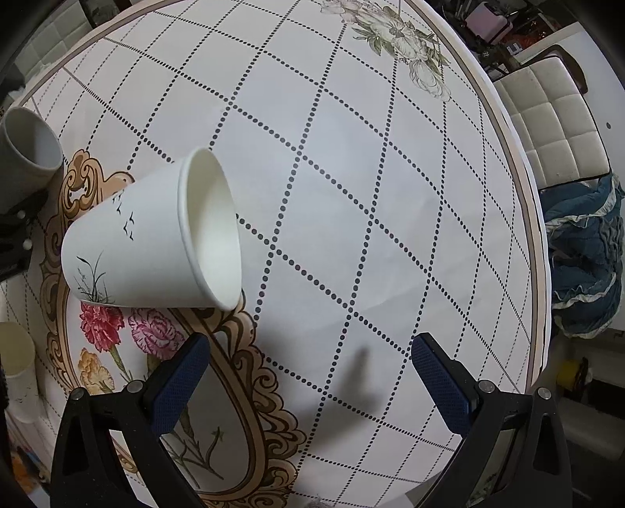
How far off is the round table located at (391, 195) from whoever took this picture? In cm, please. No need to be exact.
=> 15cm
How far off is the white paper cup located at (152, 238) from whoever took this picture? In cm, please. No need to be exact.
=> 7cm
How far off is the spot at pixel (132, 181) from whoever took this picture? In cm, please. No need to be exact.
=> 12cm
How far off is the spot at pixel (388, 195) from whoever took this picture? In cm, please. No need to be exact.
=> 15cm
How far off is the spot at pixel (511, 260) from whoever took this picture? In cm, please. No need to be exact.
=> 19cm
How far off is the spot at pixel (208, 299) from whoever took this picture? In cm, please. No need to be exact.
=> 8cm
